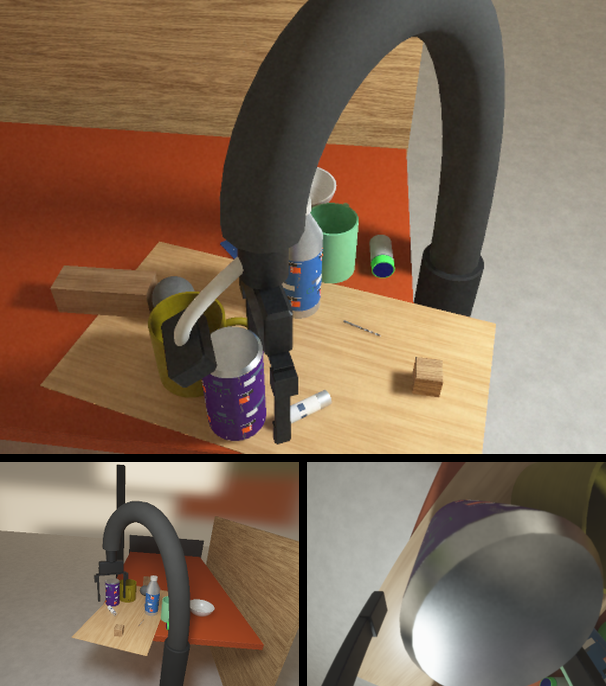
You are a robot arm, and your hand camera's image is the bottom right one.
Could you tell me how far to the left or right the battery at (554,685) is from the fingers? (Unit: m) right 0.188
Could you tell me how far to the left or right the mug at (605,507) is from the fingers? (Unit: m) right 0.132
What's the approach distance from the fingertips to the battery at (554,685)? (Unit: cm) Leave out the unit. 2.3
